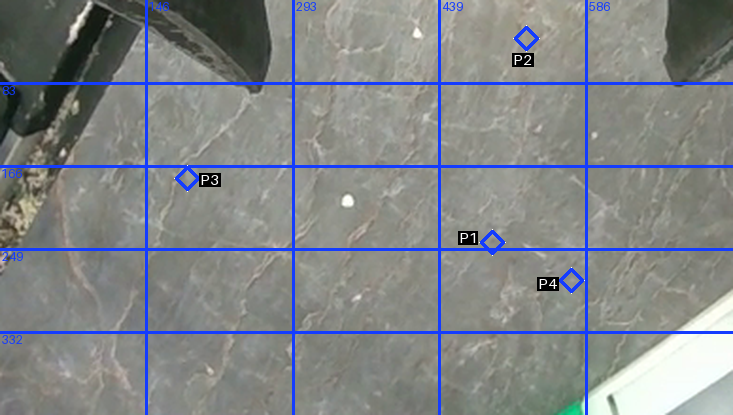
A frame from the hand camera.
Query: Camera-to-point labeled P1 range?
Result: Roughly 40.2 cm from the viewpoint.
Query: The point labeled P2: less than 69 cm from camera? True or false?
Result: True.
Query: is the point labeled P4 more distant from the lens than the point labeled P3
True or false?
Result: False.
